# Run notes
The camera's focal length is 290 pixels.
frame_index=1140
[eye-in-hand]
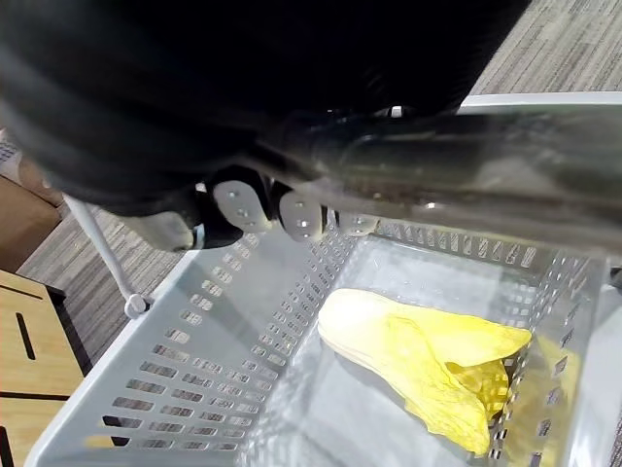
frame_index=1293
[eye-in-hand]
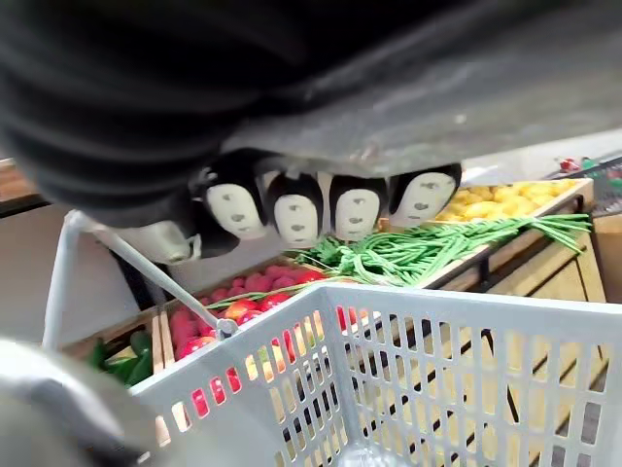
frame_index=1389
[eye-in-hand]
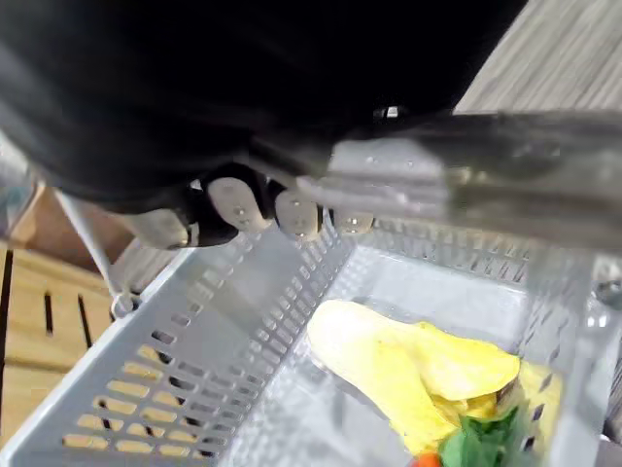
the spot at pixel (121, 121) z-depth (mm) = 51
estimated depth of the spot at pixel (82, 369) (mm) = 161
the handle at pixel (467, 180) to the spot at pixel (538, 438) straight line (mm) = 109
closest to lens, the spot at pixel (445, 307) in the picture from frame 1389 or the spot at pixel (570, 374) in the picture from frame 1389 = spot at pixel (570, 374) in the picture from frame 1389
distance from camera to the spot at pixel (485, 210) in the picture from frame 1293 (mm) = 1017
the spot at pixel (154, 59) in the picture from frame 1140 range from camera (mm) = 45
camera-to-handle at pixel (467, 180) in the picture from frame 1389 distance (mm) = 46
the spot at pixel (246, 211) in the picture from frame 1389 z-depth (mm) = 91
